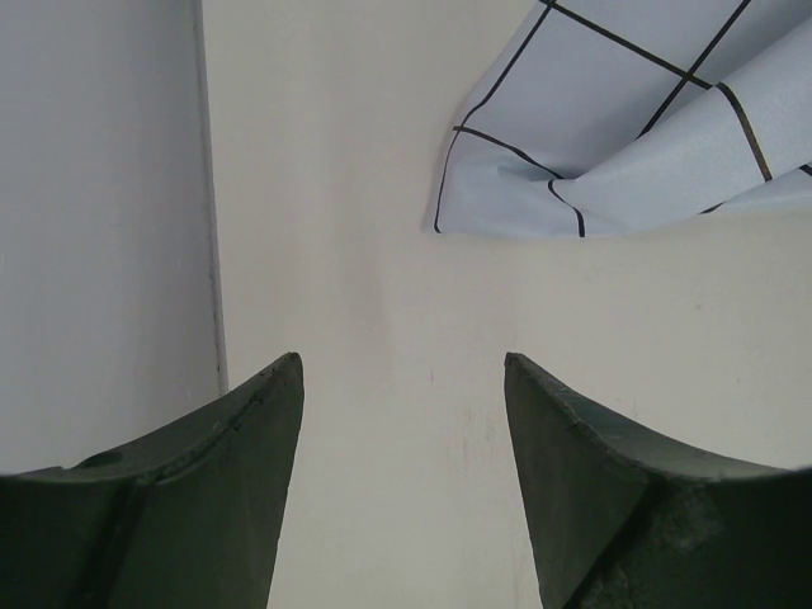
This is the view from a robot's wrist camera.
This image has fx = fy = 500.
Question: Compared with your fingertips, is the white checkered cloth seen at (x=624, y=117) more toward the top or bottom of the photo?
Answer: top

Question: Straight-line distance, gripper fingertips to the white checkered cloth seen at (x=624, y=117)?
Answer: approx. 7 inches

